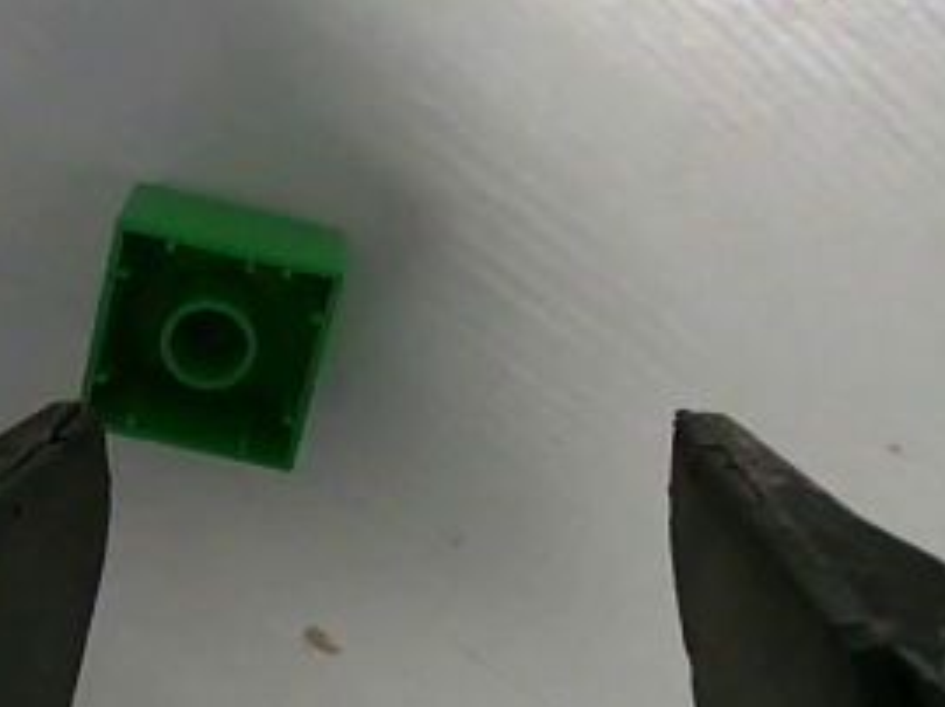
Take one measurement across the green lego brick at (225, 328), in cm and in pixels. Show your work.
True size ≈ 3.2 cm
Edges: (102, 301), (324, 351)
Size in the image = √((324 − 102)² + (351 − 301)²) = 228 px
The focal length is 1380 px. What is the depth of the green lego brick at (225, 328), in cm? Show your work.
Distance from the camera = focal length × true size / size in the image = 1380 × 3.2 / 228 = 19.4 cm
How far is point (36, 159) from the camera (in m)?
0.203
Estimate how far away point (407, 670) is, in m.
0.238
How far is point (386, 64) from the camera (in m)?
0.201
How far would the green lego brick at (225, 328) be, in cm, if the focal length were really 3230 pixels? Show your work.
Distance from the camera = focal length × true size / size in the image = 3230 × 3.2 / 228 = 45.3 cm
